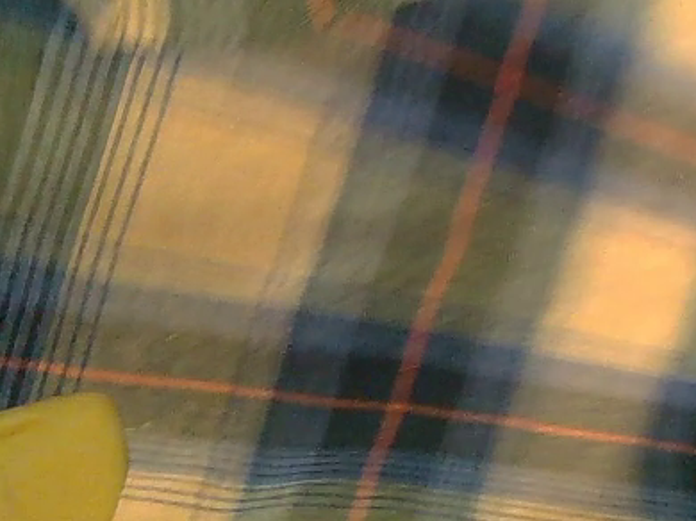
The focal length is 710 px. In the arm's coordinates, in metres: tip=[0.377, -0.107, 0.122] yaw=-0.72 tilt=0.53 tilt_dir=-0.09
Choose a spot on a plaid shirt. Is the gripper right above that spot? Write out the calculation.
Plaid shirt: pixel (457, 191)
Spot straight below the gripper: (283, 251)
Error right in the picture ≈ 0.050 m
Error up in the picture ≈ 0.013 m
Picture right, in the arm's axes = (cos(yaw), sin(yaw)) = (cos(-0.72), sin(-0.72)) = (0.752, -0.659)
Picture up, in the arm's axes = (-sin(yaw), cos(yaw)) = (0.659, 0.752)
Move = error right × picture right + error up × picture up = 0.050 × (0.752, -0.659) + 0.013 × (0.659, 0.752) = (0.046, -0.023) m
New position = tip + move = (0.377, -0.107) + (0.046, -0.023) = (0.423, -0.130) m
Length of the move = √(0.046² + (-0.023)²) = 0.051 m
Lined up (within 0.02 m)? 0.051 ≥ 0.02, so no
